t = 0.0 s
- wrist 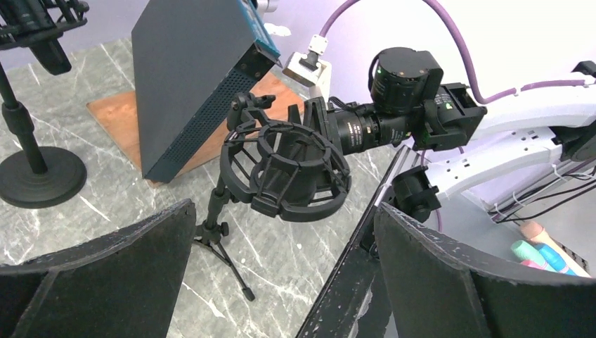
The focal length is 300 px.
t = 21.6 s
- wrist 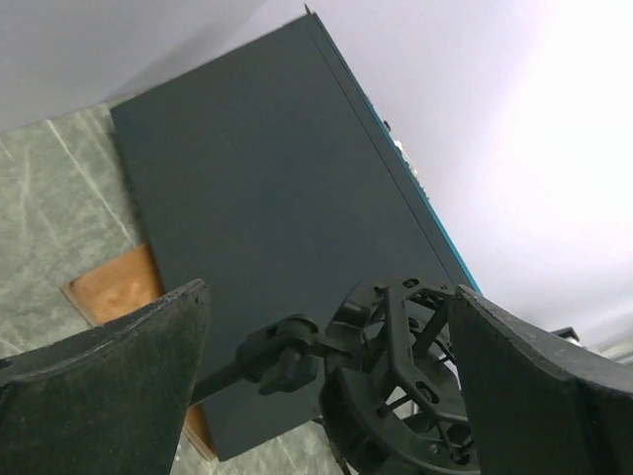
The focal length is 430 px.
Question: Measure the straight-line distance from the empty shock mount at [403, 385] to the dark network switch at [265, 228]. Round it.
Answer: ~13 inches

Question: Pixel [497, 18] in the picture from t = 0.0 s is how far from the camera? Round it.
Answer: ~23 inches

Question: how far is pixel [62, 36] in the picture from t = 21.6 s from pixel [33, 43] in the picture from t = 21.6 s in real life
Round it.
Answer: ~1 inch

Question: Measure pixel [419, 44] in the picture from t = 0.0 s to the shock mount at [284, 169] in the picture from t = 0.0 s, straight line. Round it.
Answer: ~25 inches

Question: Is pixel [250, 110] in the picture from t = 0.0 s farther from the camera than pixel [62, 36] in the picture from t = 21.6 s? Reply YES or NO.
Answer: NO

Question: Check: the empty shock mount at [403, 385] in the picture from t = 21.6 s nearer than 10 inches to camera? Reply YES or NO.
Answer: YES

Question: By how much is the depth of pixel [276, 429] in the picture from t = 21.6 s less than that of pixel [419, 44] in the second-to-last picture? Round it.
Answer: 12 inches

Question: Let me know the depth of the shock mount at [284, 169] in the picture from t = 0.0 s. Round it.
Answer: ~8 inches

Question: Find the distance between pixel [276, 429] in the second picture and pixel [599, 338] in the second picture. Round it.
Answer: ~32 inches

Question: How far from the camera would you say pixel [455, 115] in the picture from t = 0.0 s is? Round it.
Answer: ~14 inches

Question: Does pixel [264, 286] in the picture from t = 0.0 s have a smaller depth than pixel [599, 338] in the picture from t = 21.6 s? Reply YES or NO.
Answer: YES

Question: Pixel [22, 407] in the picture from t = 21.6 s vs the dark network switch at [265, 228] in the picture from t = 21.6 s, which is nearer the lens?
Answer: Pixel [22, 407] in the picture from t = 21.6 s

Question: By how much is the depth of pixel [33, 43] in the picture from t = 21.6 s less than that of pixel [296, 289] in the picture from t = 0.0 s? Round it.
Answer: 5 inches

